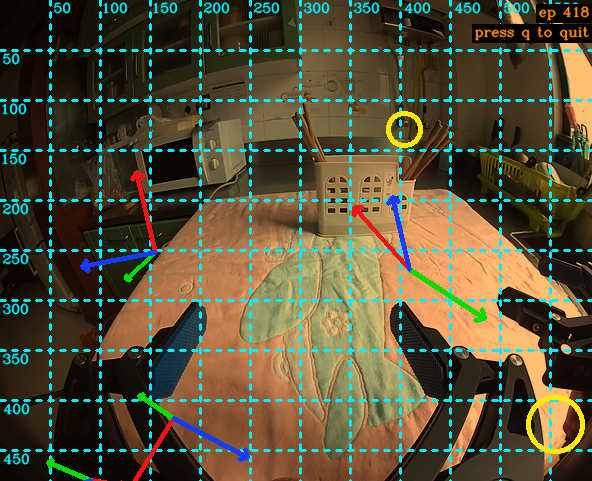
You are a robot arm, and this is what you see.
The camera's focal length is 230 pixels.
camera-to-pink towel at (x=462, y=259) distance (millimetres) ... 339
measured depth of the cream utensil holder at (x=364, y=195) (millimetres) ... 394
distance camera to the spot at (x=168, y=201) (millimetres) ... 787
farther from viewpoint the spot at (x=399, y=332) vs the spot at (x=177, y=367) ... spot at (x=399, y=332)
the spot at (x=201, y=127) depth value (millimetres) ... 718
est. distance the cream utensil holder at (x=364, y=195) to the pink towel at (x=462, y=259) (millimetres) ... 222
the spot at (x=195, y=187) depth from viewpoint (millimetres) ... 873
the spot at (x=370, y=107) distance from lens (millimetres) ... 992
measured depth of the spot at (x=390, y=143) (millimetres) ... 1071
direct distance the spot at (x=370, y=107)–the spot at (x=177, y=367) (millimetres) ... 1248
